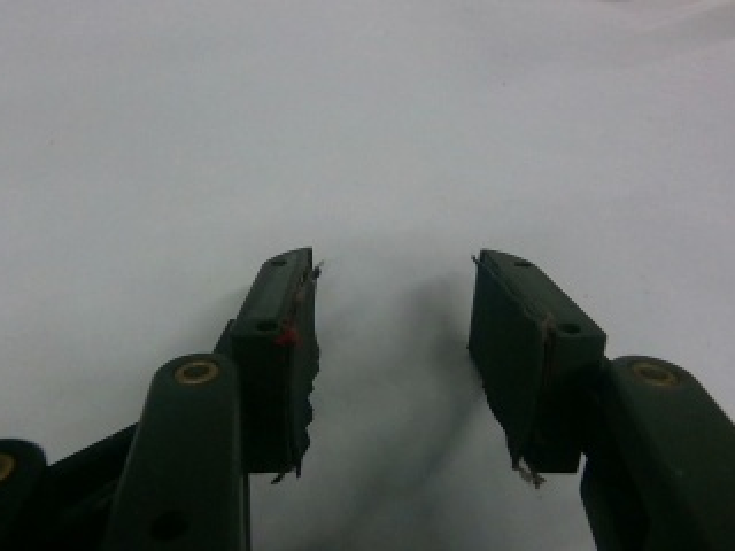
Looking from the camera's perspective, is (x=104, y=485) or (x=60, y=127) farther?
(x=60, y=127)

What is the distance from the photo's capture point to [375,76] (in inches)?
6.06

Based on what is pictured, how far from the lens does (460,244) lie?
0.421 feet

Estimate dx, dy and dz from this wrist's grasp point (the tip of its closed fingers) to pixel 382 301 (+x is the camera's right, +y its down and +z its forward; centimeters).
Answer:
(-0.2, 0.4, 0.9)

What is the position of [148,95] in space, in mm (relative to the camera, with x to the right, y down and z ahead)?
(-65, -54, 145)

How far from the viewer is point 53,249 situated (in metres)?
0.12

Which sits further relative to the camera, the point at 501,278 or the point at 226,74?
the point at 226,74

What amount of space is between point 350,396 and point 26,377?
7.2 cm

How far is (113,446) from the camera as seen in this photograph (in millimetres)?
63

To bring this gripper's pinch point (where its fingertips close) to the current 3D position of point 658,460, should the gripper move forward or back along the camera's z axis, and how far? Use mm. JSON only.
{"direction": "back", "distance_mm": 59}

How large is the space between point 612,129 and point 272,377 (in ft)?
0.42

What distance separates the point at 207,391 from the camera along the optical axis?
0.06m

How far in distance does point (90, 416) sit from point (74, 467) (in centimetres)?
5.2

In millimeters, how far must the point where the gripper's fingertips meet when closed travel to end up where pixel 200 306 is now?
46

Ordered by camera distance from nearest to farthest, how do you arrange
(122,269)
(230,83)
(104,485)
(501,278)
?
(104,485) → (501,278) → (122,269) → (230,83)

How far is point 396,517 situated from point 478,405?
2.9 cm

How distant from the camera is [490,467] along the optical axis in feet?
0.34

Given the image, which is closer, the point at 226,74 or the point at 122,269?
the point at 122,269

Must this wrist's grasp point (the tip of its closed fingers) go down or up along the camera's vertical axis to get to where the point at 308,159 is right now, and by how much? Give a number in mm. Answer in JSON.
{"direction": "up", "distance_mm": 34}

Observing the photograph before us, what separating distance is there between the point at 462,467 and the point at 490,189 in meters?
0.07

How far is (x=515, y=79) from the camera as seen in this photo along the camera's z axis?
0.512 ft

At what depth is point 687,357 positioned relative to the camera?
0.12 meters

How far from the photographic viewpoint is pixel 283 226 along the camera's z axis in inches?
4.94

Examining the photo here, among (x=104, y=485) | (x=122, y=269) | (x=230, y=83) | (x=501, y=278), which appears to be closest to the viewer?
(x=104, y=485)

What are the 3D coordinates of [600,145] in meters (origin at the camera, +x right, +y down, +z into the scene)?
(0.066, -0.037, 0.144)

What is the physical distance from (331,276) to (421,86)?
70mm

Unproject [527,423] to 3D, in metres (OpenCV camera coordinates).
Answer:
(0.023, 0.022, 0.074)
